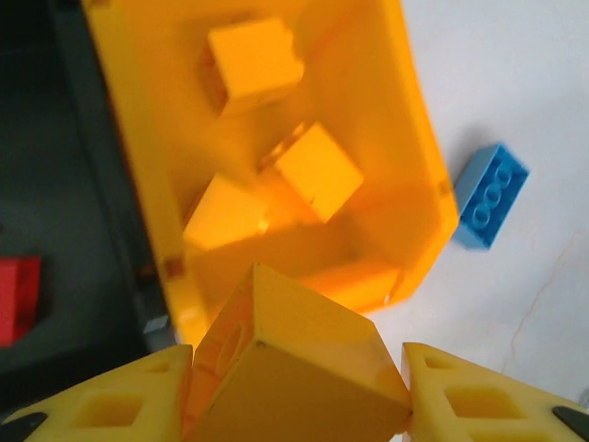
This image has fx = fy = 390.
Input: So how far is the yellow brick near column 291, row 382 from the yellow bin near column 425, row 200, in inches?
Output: It comes to 4.7 inches.
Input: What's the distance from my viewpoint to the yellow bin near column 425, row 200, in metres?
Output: It's 0.167 metres away.
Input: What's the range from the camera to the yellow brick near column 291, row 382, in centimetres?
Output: It's 6.9 centimetres away.
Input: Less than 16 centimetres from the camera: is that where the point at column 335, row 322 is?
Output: yes
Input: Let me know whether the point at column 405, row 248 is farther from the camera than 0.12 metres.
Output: yes
